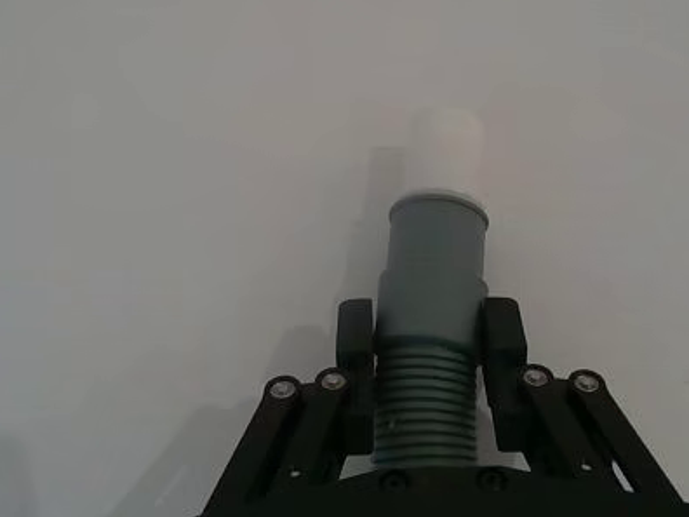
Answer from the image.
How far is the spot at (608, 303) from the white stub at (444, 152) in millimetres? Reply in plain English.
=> Straight-line distance, the spot at (608, 303) to the white stub at (444, 152): 57 mm.
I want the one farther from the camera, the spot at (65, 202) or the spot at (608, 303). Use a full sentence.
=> Of the spot at (65, 202) and the spot at (608, 303), the one with the larger depth is the spot at (65, 202).
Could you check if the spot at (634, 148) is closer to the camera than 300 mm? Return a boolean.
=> true
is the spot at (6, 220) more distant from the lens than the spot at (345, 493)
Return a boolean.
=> true
